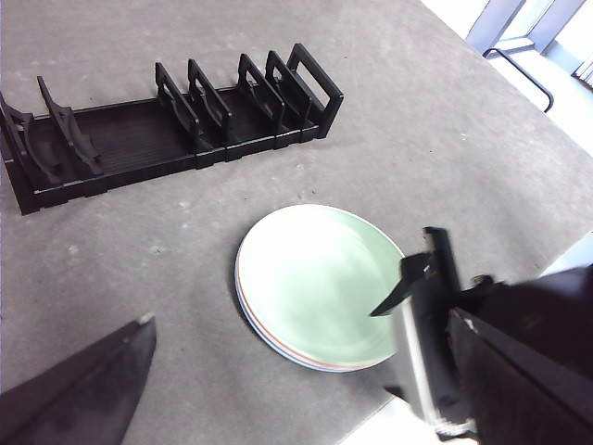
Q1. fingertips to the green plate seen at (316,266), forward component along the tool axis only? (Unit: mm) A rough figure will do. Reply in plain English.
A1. Moving straight along its axis, the tool tip reaches the level of the green plate after 342 mm.

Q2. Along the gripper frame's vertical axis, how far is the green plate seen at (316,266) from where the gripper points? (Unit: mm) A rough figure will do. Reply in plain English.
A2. The up/down offset of the green plate seen at (316,266) from the tool axis, in the gripper frame, is 151 mm down.

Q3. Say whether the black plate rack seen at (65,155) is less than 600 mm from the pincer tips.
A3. Yes

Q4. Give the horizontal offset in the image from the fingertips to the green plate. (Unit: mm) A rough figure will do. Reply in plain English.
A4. Measured sideways from the fingers, the position of the green plate is 14 mm to the right.

